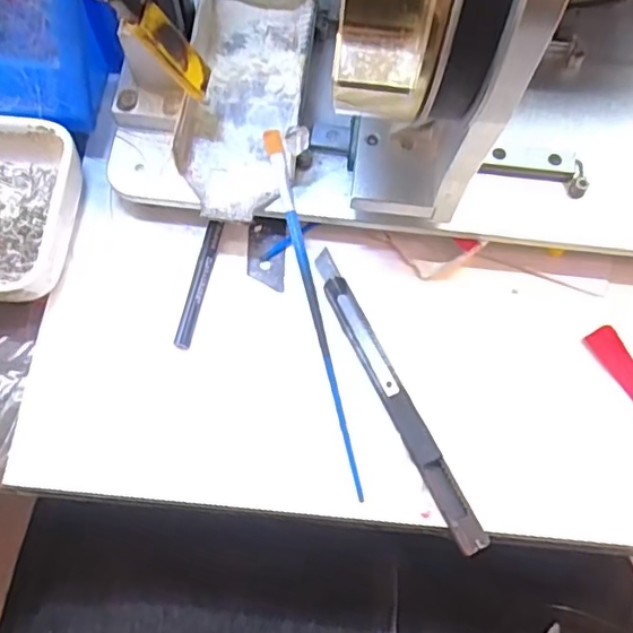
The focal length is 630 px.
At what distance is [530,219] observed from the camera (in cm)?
28.6

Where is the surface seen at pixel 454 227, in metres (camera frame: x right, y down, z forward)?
(0.062, -0.040, 0.282)

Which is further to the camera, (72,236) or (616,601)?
(616,601)

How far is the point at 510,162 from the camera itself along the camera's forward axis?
28.3cm

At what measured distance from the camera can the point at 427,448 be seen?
25.9 cm

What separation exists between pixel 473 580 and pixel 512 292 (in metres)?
0.176

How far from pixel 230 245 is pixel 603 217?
0.172 meters

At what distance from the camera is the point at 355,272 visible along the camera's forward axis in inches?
11.41

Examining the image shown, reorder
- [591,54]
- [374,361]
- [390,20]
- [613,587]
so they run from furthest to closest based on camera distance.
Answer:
[613,587] → [591,54] → [374,361] → [390,20]

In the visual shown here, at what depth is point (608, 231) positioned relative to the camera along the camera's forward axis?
0.944ft

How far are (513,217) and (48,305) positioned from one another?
214 millimetres

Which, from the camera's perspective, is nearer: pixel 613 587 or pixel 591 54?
pixel 591 54

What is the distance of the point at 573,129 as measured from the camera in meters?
0.297

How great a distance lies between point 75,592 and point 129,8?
0.298 m

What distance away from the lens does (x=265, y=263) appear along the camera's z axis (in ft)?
0.962

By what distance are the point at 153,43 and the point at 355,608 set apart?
11.81 inches

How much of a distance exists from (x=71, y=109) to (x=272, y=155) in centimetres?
9.0

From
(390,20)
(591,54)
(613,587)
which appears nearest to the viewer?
(390,20)

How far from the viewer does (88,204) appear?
30.0 centimetres

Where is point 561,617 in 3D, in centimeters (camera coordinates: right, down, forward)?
(13.4, 16.5, 34.5)

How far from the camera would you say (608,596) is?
366 mm

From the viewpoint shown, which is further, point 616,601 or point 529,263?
point 616,601

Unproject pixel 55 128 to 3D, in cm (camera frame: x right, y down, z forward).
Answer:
(-11.4, -8.3, 27.6)
